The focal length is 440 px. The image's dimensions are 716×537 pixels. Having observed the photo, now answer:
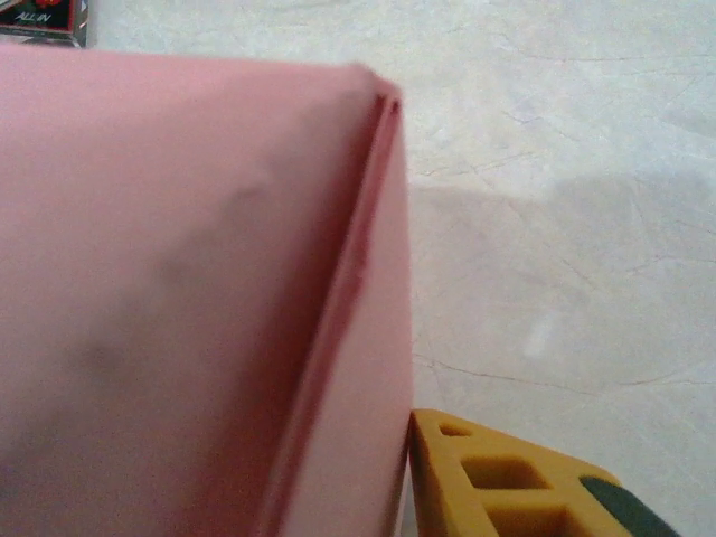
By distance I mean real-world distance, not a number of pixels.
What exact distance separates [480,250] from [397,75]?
0.311ft

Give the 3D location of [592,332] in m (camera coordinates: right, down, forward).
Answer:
(0.072, 0.019, 0.131)

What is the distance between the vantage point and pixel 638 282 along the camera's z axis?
0.449ft

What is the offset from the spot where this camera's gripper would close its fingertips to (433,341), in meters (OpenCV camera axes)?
(0.023, -0.013, 0.041)

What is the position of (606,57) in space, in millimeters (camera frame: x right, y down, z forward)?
(109, -91, 187)

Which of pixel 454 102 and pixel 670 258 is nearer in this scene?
pixel 670 258

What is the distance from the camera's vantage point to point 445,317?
13.7 centimetres

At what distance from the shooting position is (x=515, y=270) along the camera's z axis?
143mm

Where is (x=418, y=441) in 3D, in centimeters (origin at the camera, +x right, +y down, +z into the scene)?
(1.2, 3.1, 8.0)

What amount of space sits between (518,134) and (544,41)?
0.060 meters

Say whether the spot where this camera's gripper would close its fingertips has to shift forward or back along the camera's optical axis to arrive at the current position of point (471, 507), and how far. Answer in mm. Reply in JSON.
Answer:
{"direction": "back", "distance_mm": 36}

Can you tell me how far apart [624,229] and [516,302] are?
0.155 ft

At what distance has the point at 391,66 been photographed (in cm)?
19.7

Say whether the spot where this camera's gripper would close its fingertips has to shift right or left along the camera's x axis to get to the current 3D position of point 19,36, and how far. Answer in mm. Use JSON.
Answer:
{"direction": "left", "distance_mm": 176}

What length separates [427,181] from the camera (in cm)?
16.4

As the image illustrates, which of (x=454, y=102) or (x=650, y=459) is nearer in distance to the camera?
(x=650, y=459)

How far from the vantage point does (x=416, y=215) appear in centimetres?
15.7

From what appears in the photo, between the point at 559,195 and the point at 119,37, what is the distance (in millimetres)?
230

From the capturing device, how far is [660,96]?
0.173 m

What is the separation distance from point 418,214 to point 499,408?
0.231ft

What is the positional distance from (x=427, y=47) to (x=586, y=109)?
7.5 centimetres

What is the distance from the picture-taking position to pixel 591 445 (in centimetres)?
11.6

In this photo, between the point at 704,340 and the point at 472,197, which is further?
the point at 472,197

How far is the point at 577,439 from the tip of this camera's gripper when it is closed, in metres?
0.065

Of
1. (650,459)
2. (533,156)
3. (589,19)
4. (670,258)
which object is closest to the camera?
(650,459)

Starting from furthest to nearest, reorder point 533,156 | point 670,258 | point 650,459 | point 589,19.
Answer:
point 589,19, point 533,156, point 670,258, point 650,459

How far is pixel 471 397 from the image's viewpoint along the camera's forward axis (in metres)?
0.125
